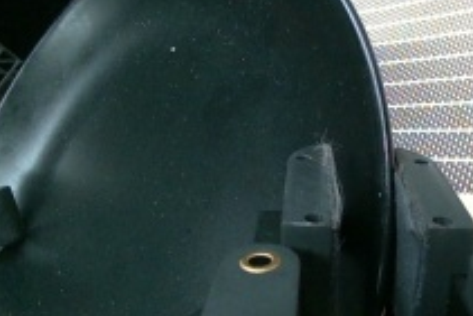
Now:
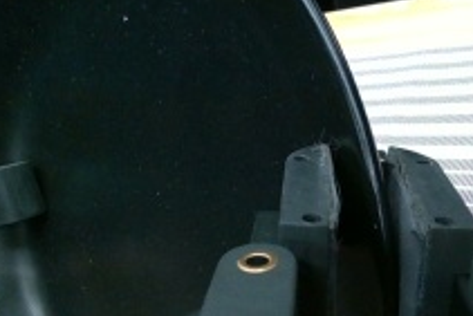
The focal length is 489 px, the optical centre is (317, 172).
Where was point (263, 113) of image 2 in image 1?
moved
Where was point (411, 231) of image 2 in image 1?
on the gripper
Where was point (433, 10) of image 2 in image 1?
out of view
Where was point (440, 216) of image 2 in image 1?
on the gripper
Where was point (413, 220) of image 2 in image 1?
on the gripper
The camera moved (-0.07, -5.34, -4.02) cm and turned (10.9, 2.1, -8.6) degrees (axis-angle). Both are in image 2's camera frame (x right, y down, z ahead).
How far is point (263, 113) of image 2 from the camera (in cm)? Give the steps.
Same point in image 1: it moved, so can't triangulate
Depth ≈ 13.1 cm
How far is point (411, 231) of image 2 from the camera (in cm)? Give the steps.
Same point in image 1: it moves with the camera, so can't triangulate
Depth ≈ 8.0 cm
